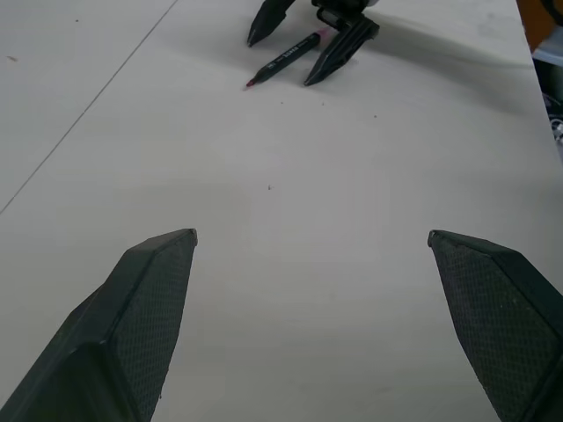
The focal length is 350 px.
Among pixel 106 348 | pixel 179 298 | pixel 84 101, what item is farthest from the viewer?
pixel 84 101

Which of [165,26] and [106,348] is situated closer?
[106,348]

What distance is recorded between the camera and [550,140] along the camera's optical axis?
1.031 ft

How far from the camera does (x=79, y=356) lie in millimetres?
55

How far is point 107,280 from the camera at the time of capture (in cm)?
6.8

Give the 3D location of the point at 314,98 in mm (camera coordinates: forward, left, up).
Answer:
(291, -28, 96)

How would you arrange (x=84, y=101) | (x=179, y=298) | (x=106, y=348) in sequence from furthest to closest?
(x=84, y=101)
(x=179, y=298)
(x=106, y=348)

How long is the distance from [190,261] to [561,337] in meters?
0.085

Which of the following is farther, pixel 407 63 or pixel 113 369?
pixel 407 63

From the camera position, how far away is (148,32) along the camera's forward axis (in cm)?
31.1

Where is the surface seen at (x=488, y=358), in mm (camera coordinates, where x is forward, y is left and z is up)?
(75, -45, -32)

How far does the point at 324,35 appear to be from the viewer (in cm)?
33.1

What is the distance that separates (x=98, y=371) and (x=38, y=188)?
210 millimetres

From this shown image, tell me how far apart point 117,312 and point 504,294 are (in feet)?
0.243

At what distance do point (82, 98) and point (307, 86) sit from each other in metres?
0.179

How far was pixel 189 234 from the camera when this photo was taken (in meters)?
0.099

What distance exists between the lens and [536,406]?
2.46 inches

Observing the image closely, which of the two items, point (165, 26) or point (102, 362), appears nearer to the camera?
point (102, 362)

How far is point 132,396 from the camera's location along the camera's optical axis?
0.063 metres

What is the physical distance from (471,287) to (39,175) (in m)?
0.252

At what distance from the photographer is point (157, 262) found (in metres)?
0.075

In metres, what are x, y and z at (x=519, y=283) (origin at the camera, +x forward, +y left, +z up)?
(0.067, -0.046, -0.014)
